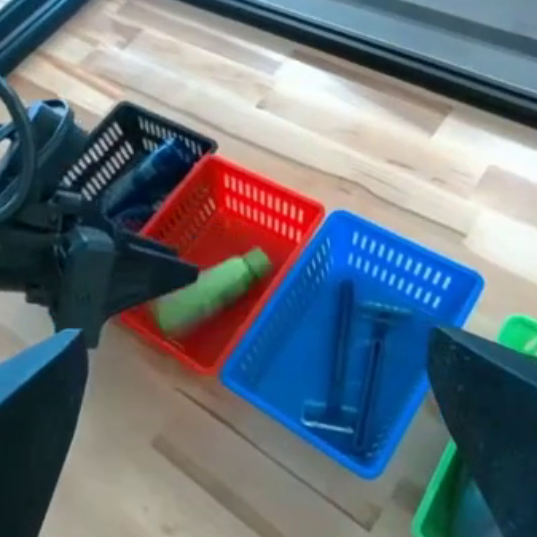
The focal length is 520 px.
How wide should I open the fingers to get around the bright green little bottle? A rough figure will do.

Roughly 32 mm

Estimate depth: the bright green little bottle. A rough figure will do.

Roughly 376 mm

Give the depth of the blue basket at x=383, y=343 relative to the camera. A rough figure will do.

Roughly 381 mm

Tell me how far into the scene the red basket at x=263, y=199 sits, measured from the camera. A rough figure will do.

Roughly 417 mm

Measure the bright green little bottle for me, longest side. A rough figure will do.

Roughly 99 mm

